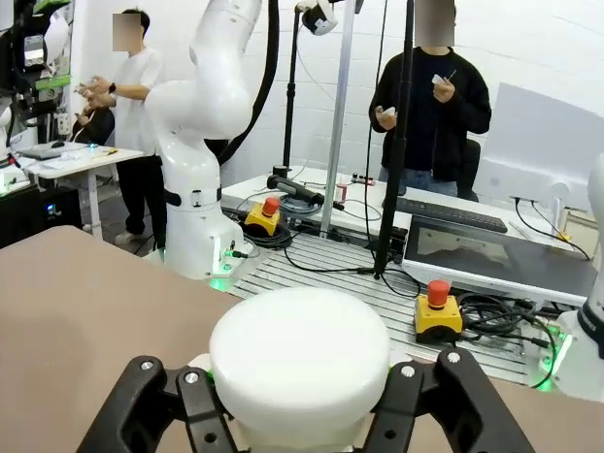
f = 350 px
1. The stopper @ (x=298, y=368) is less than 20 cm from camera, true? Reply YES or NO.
YES.
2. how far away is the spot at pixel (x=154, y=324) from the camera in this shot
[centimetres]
It's 36.2 cm away.
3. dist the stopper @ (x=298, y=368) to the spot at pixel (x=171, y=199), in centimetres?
61.4 cm
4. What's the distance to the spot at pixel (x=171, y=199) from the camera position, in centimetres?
Roughly 64.3 cm from the viewpoint.
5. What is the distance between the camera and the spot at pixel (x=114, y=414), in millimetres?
Roughly 81 mm.
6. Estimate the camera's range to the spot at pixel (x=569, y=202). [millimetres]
It's 903 mm away.
